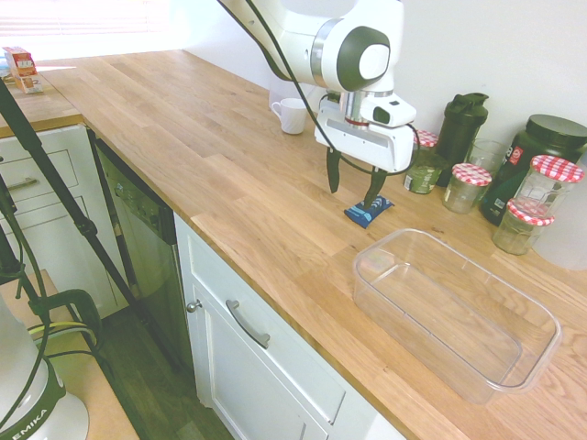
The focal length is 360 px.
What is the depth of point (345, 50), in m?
0.469
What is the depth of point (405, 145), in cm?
58.1
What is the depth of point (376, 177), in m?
0.639
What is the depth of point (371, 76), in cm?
50.5
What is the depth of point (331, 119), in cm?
67.0
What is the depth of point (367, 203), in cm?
67.5
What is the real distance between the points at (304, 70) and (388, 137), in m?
0.174
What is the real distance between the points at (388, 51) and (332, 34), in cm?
9.0
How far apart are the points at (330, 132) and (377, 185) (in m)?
0.135
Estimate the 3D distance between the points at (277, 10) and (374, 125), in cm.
22.5
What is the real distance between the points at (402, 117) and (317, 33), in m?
0.181
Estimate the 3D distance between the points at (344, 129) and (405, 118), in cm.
12.3
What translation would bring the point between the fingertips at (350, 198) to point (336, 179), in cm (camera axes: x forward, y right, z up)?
0.7, -2.9, 4.0
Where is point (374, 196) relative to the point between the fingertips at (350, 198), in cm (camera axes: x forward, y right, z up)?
-4.4, 3.8, 0.1
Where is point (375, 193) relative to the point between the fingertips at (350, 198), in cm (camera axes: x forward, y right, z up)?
-4.8, 3.9, 0.6
